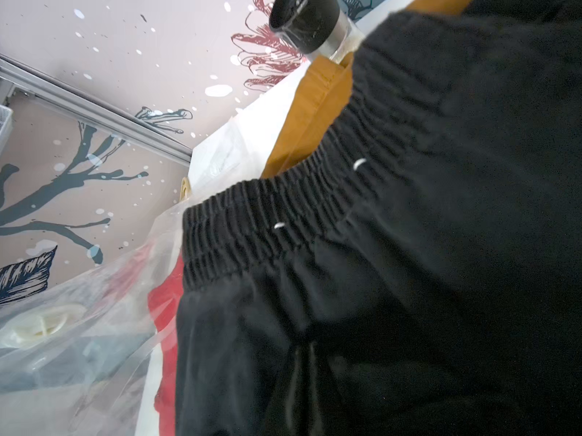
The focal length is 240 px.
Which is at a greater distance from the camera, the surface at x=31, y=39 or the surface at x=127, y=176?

the surface at x=127, y=176

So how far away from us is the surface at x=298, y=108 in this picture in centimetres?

15.1cm

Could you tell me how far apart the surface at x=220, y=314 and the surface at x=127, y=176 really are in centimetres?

68.1cm

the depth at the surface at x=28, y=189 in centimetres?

52.5cm

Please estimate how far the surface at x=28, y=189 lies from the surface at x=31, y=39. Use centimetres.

26.5cm

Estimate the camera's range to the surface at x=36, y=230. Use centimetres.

52.5cm

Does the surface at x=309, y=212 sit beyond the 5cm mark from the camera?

yep

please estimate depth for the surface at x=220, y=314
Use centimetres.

11.4cm

